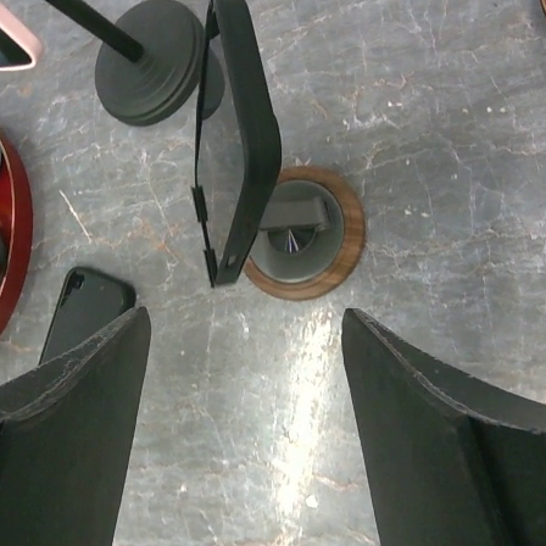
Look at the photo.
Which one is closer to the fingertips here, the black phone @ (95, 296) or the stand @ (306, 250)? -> the stand
